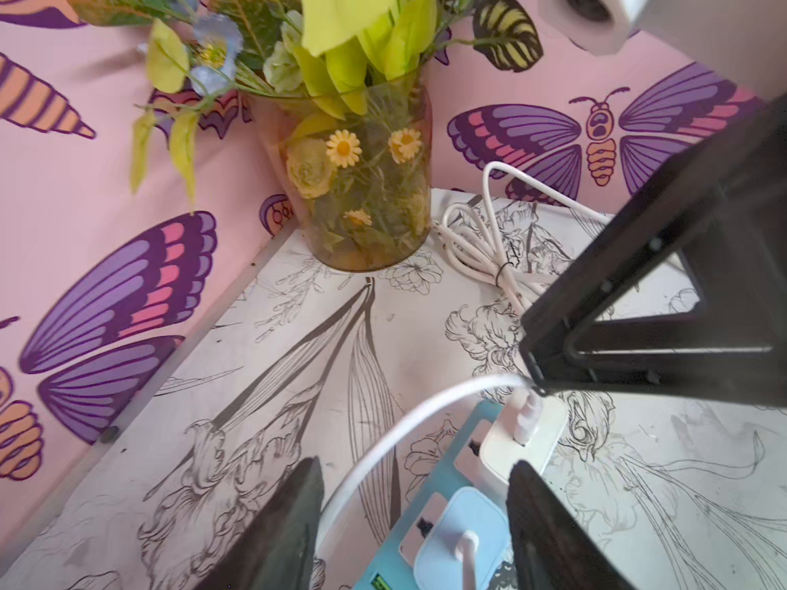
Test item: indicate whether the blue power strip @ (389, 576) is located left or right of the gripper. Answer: Left, I think.
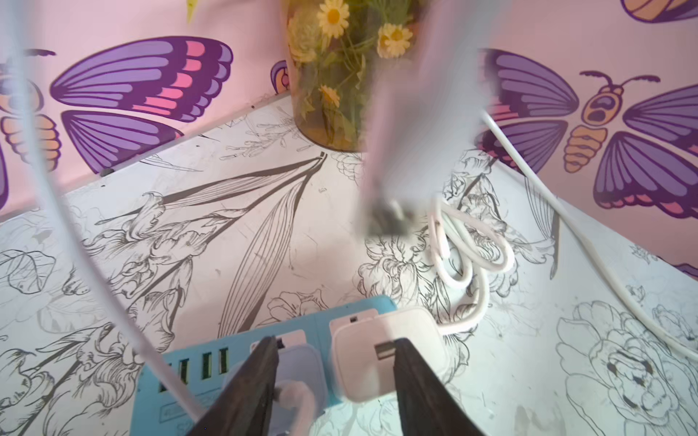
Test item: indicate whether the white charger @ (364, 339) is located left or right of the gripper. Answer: Right, I think.
